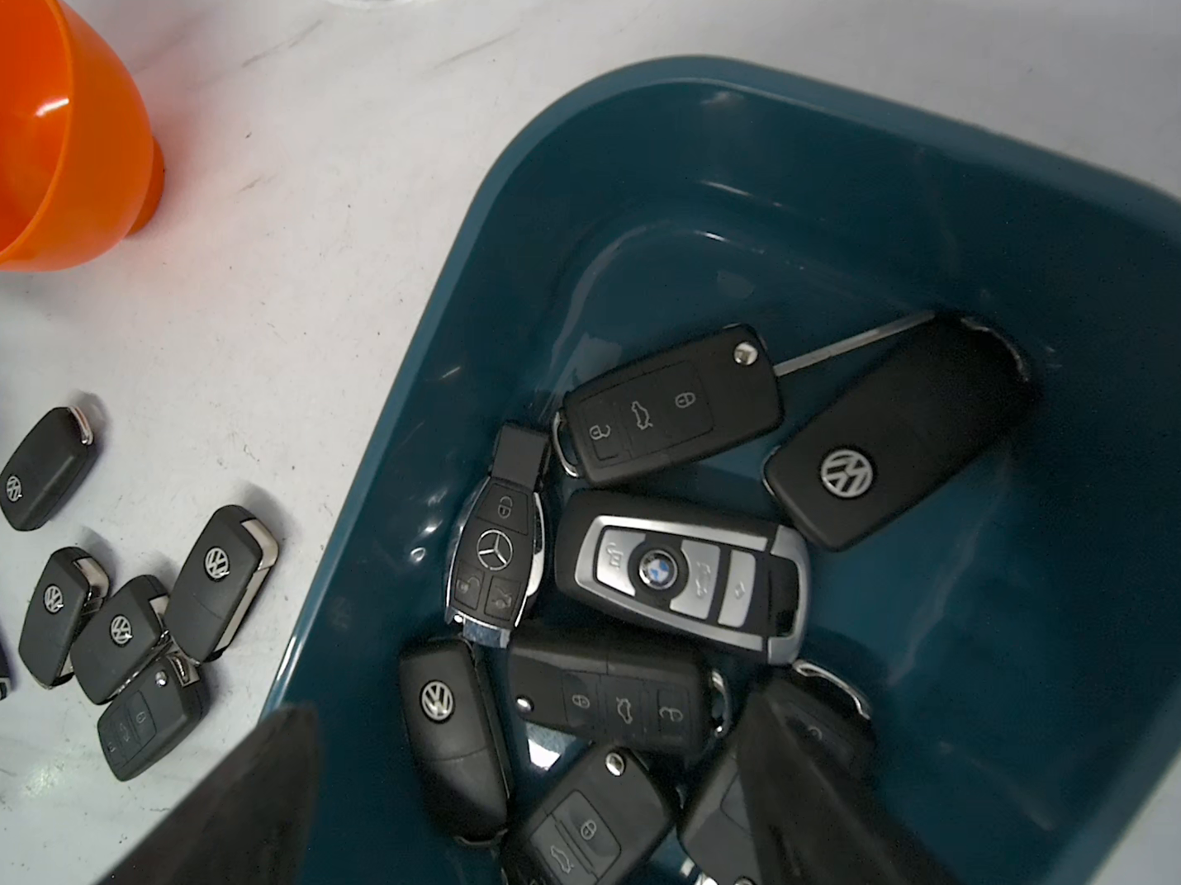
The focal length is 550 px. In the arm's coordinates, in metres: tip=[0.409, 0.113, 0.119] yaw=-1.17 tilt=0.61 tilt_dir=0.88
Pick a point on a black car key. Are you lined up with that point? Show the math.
Black car key: at (948, 392)
Where the gripper would land if it went straight down: (606, 614)
Error right in the picture ≈ 0.091 m
Error up in the picture ≈ 0.064 m
Picture right, in the arm's axes = (cos(yaw), sin(yaw)) = (cos(-1.17), sin(-1.17)) = (0.390, -0.921)
Picture up, in the arm's axes = (-sin(yaw), cos(yaw)) = (0.921, 0.390)
Move = error right × picture right + error up × picture up = 0.091 × (0.390, -0.921) + 0.064 × (0.921, 0.390) = (0.094, -0.059) m
New position = tip + move = (0.409, 0.113) + (0.094, -0.059) = (0.503, 0.054) m
Distance to move = √(0.094² + (-0.059)²) = 0.111 m
Lined up (within 0.02 m)? 0.111 ≥ 0.02, so no
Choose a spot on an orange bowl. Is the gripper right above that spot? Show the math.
Orange bowl: at (34, 158)
Where the gripper would land if it went straight down: (606, 614)
Error right in the picture ≈ -0.278 m
Error up in the picture ≈ 0.181 m
Picture right, in the arm's axes = (cos(yaw), sin(yaw)) = (cos(-1.17), sin(-1.17)) = (0.390, -0.921)
Picture up, in the arm's axes = (-sin(yaw), cos(yaw)) = (0.921, 0.390)
Move = error right × picture right + error up × picture up = -0.278 × (0.390, -0.921) + 0.181 × (0.921, 0.390) = (0.058, 0.327) m
New position = tip + move = (0.409, 0.113) + (0.058, 0.327) = (0.467, 0.440) m
Distance to move = √(0.058² + 0.327²) = 0.332 m
Lined up (within 0.02 m)? 0.332 ≥ 0.02, so no
